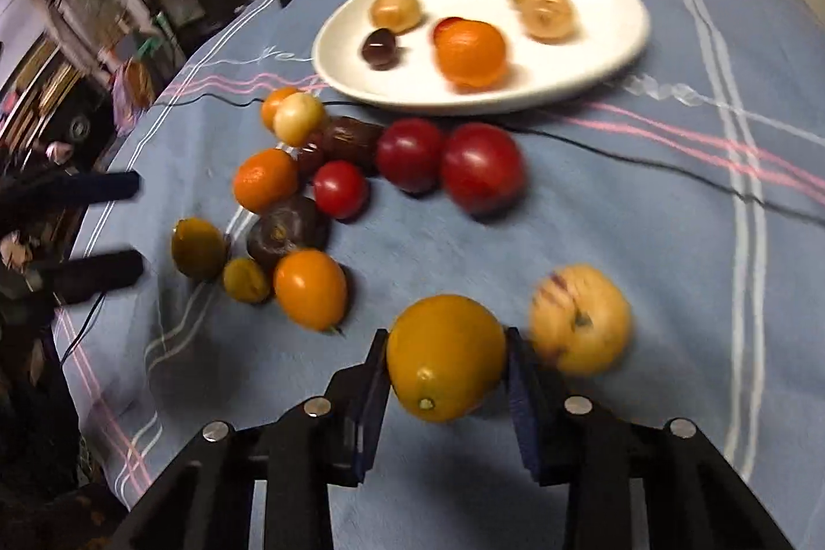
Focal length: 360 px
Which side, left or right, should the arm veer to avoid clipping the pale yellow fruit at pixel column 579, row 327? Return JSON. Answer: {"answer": "left"}
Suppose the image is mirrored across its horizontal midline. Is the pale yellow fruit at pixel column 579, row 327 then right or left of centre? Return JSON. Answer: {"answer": "right"}
